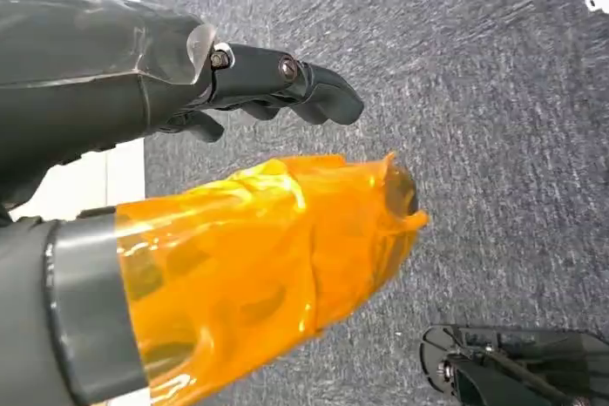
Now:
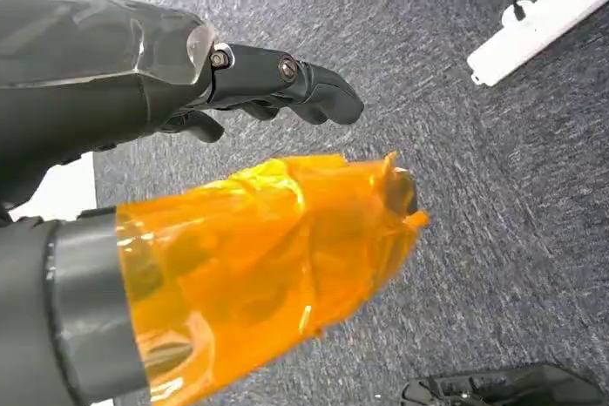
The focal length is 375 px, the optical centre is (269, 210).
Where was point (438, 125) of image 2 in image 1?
[526, 59]
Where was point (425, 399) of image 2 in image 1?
[446, 345]
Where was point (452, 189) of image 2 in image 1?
[525, 136]
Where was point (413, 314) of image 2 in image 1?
[451, 262]
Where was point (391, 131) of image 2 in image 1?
[467, 63]
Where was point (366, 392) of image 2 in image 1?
[387, 328]
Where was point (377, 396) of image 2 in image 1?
[397, 334]
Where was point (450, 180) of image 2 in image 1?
[525, 126]
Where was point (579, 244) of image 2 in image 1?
out of view
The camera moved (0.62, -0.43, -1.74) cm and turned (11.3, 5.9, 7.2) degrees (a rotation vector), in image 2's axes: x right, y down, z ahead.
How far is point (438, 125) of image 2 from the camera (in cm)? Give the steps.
Same point in image 1: (526, 59)
Lens distortion: small
Corrected for the turn = (526, 59) rotated by (-11.3, -5.9, -7.2) degrees = (446, 121)
Parallax in x = 446 - 438 = 8 px, too small to triangulate
Depth by eye: about 56.5 cm
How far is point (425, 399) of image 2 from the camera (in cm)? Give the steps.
Same point in image 1: (446, 345)
Lens distortion: small
Corrected for the turn = (446, 345) rotated by (-11.3, -5.9, -7.2) degrees = (435, 404)
Parallax in x = 435 - 425 = 10 px
Pixels from centre = 435 - 269 = 166 px
Depth = (focal length * move right - pixels from centre * move ahead) / parallax = (375 * 0.62 - 166 * (-1.74)) / 10 = (232.5 - (-288.84)) / 10 = 521.34 / 10 = 52.1 cm
